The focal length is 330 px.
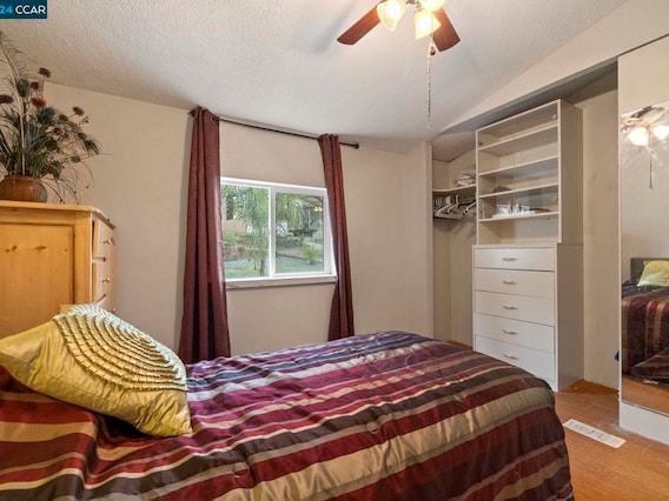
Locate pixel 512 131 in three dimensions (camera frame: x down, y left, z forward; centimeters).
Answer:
(-116, -174, 314)

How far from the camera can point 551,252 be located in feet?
8.30

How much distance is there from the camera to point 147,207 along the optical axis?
8.25 ft

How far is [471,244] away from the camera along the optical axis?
378 cm

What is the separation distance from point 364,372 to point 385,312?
230cm

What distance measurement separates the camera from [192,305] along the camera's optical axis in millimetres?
2505

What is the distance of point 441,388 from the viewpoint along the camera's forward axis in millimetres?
1141

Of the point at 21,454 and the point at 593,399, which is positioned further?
the point at 593,399

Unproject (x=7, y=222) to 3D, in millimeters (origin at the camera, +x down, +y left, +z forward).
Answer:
(-112, 1318, 1394)

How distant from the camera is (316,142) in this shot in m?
3.21

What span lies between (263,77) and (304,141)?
844 mm

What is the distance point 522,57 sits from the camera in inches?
96.0

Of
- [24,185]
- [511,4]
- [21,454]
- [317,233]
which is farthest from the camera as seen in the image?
[317,233]

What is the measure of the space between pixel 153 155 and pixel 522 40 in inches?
111

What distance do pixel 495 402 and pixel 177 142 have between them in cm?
270

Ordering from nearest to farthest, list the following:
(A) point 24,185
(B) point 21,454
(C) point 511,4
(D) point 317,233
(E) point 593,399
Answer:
(B) point 21,454 → (A) point 24,185 → (C) point 511,4 → (E) point 593,399 → (D) point 317,233

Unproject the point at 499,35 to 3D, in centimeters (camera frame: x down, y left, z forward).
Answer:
(-148, -114, 221)

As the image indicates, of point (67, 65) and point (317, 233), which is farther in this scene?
point (317, 233)

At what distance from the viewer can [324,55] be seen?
2.24 m

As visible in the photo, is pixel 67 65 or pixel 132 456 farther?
pixel 67 65

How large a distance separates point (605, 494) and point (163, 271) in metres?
2.95

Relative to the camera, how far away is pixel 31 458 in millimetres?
701

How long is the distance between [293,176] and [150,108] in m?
1.21
